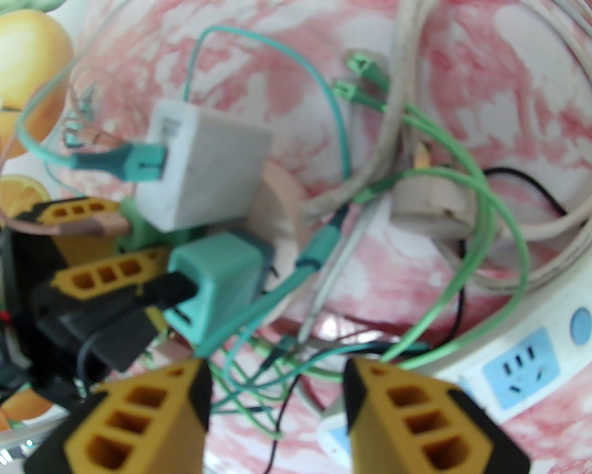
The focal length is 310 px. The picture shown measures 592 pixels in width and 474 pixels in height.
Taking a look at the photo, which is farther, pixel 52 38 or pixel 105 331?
pixel 52 38

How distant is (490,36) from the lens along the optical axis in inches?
3.84

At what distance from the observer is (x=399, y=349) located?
0.122 metres

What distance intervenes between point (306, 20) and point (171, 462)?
0.205 meters

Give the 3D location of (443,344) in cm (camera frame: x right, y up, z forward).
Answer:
(8.3, -6.0, 12.8)

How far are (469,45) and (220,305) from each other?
0.168 m

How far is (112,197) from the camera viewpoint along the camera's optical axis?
11.53 inches

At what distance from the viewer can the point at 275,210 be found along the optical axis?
0.482 feet

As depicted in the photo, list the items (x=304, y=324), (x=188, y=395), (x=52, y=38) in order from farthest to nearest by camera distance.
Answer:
1. (x=52, y=38)
2. (x=304, y=324)
3. (x=188, y=395)

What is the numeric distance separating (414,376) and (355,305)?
3.57 inches

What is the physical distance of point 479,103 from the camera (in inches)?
4.33

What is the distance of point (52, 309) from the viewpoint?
90 mm

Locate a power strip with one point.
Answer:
(522, 361)

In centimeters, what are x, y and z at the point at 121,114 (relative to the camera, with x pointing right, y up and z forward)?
(-15.8, 11.1, 26.7)

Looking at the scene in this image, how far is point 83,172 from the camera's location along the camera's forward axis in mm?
337

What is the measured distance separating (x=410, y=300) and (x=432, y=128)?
0.277 feet

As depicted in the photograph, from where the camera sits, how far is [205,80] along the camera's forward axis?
19.9cm

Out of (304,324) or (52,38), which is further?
(52,38)
